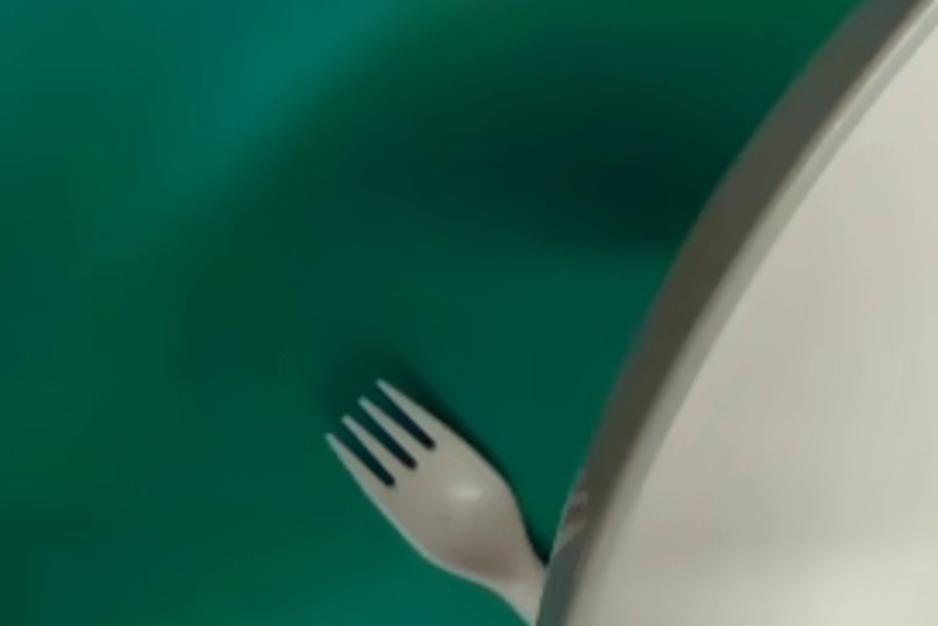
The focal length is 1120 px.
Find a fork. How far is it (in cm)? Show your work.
Location: (420, 469)
Edge pixels: (413, 543), (489, 468)
Apparent size = sqrt((489 - 413)^2 + (543 - 468)^2) = 107 px
Physical size ≈ 2.4 cm
Depth = focal length * physical size / apparent size = 1120 * 2.4 / 107 = 25.1 cm
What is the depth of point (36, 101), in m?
0.224
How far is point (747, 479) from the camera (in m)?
0.097
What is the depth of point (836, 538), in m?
0.102
